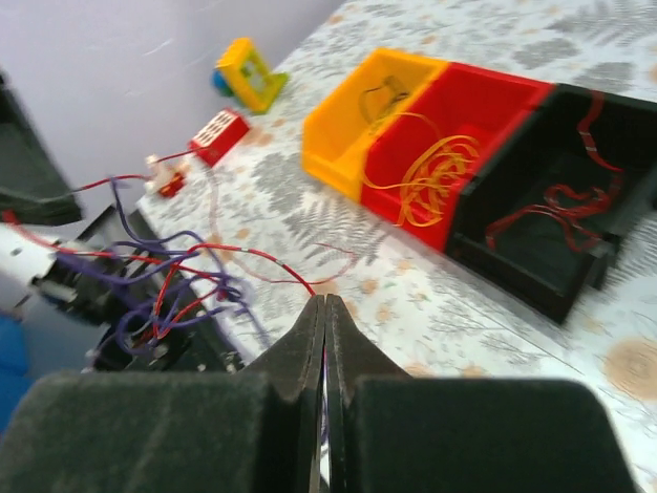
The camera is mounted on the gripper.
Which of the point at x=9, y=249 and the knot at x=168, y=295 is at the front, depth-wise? The point at x=9, y=249
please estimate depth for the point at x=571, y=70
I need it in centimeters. Approximately 47.1 centimeters
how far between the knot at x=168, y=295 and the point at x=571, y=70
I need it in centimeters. Approximately 57.8 centimeters
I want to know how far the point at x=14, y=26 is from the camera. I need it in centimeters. Approximately 59.6 centimeters
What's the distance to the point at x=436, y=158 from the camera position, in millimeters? Approximately 475 millimeters
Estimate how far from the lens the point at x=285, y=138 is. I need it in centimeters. Approximately 65.3 centimeters
